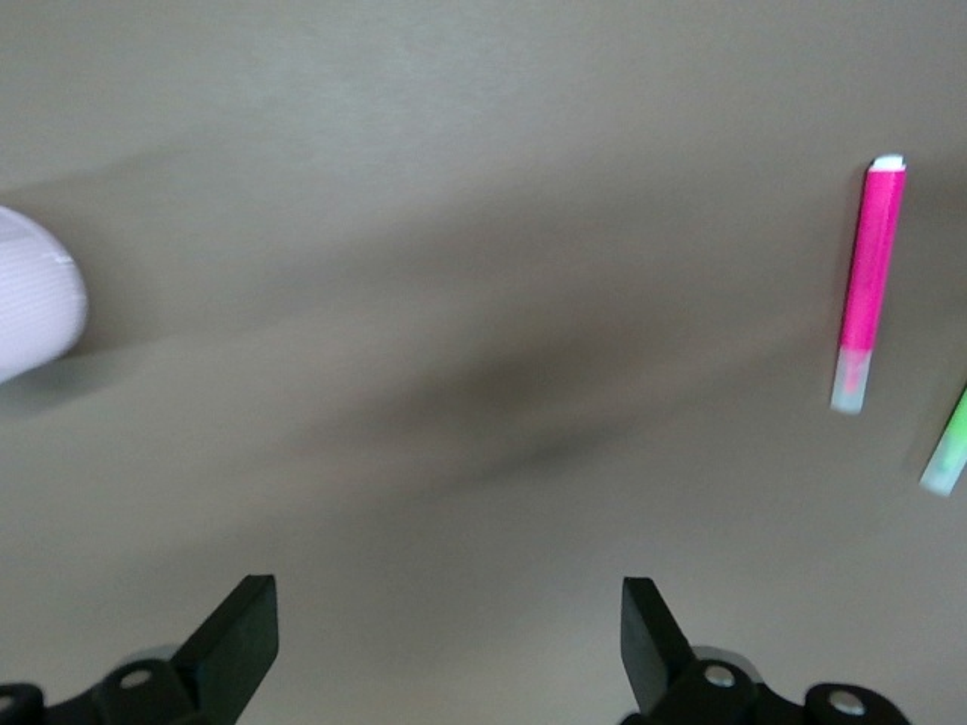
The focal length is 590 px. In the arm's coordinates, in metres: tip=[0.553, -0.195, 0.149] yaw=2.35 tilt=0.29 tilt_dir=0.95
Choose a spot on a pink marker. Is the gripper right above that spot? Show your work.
Pink marker: pixel (887, 172)
Where the gripper would land: (452, 381)
Error right in the picture ≈ 0.210 m
Error up in the picture ≈ 0.099 m
Picture right, in the arm's axes = (cos(yaw), sin(yaw)) = (cos(2.35), sin(2.35)) = (-0.703, 0.711)
Picture up, in the arm's axes = (-sin(yaw), cos(yaw)) = (-0.711, -0.703)
Move = error right · picture right + error up · picture up = 0.210 · (-0.703, 0.711) + 0.099 · (-0.711, -0.703) = (-0.218, 0.080) m
Target = tip + move = (0.553, -0.195) + (-0.218, 0.080) = (0.335, -0.115) m
Length of the move = √((-0.218)² + 0.080²) = 0.232 m
Lined up (within 0.02 m)? 0.232 ≥ 0.02, so no
